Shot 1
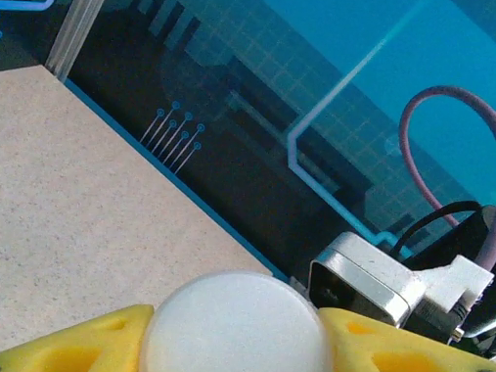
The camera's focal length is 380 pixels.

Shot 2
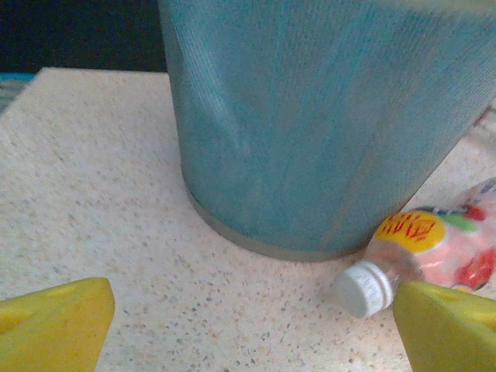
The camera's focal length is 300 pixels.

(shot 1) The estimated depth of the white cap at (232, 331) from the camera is 0.075 meters.
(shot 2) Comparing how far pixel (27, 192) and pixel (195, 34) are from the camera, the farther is pixel (27, 192).
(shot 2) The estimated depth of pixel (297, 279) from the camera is 0.230 meters.
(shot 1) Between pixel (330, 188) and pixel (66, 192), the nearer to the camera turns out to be pixel (66, 192).
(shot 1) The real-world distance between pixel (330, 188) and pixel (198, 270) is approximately 0.316 meters.
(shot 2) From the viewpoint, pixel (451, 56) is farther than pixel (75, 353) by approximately 0.046 meters.
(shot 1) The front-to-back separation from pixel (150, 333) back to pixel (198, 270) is 0.648 meters.
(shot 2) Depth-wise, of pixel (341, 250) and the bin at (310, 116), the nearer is the bin at (310, 116).
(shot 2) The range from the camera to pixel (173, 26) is 0.158 meters.
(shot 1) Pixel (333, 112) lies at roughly 0.735 meters from the camera.
